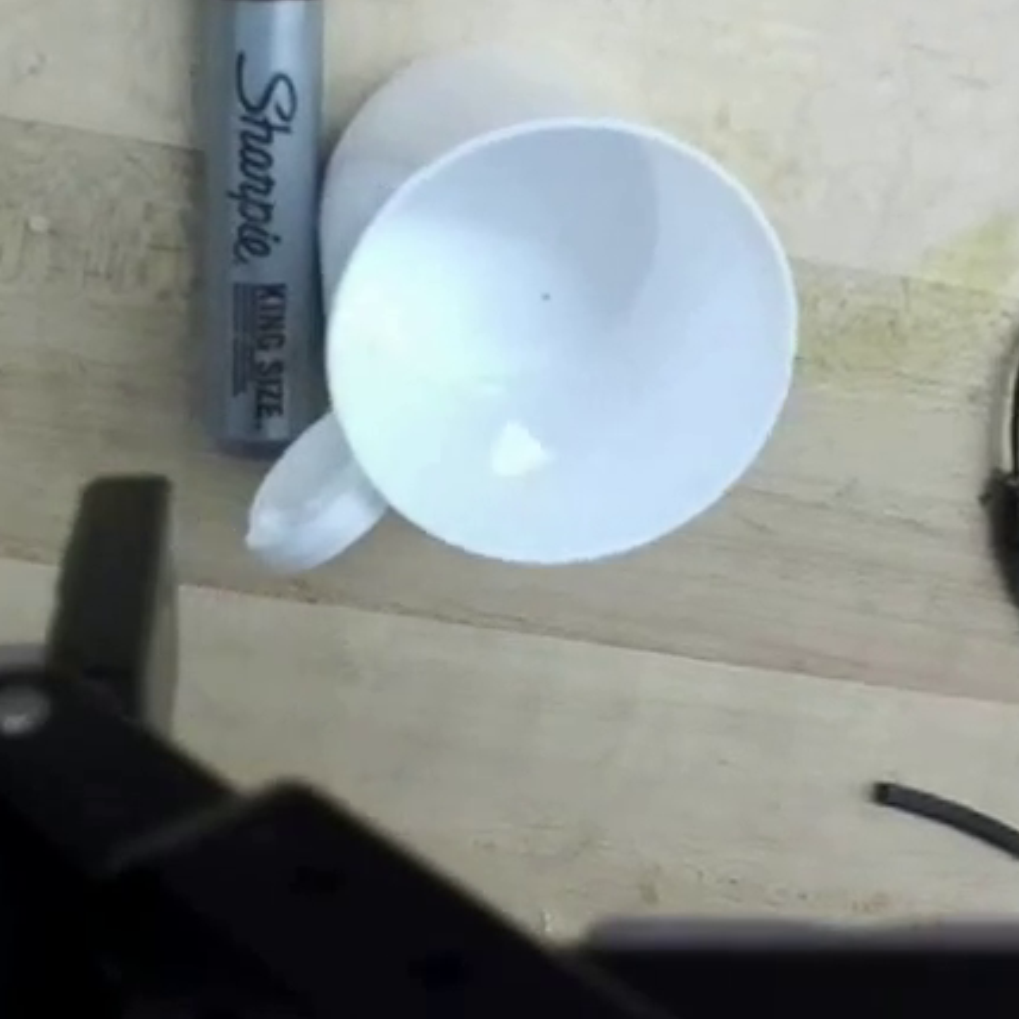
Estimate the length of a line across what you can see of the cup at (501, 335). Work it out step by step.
Actual size ≈ 7.4 cm
Endpoints: (328, 298), (784, 397)
Size in pixels = sqrt((784 - 328)^2 + (397 - 298)^2) = 467 px
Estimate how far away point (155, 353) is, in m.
0.350
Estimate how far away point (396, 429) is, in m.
0.278
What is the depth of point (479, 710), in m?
0.385
